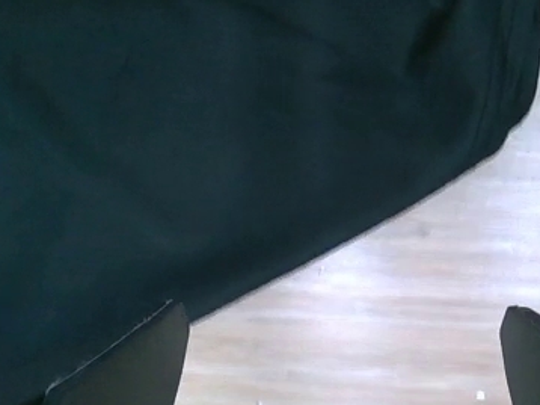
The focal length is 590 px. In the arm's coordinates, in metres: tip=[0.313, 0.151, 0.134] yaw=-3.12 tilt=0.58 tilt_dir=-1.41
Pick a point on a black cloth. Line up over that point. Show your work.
Black cloth: pixel (145, 95)
Going straight down, the gripper lands at: (368, 207)
Error right in the image ~ -0.096 m
Error up in the image ~ 0.047 m
Image right, in the arm's axes = (cos(yaw), sin(yaw)) = (cos(-3.12), sin(-3.12)) = (-1.000, -0.022)
Image up, in the arm's axes = (-sin(yaw), cos(yaw)) = (0.022, -1.000)
Move = error right * image right + error up * image up = -0.096 * (-1.000, -0.022) + 0.047 * (0.022, -1.000) = (0.097, -0.045) m
New position = tip + move = (0.313, 0.151) + (0.097, -0.045) = (0.410, 0.106) m
Distance to move = sqrt(0.097**2 + (-0.045)**2) = 0.107 m
Lined up to begin with (within 0.02 m)? 0.107 >= 0.02, so no
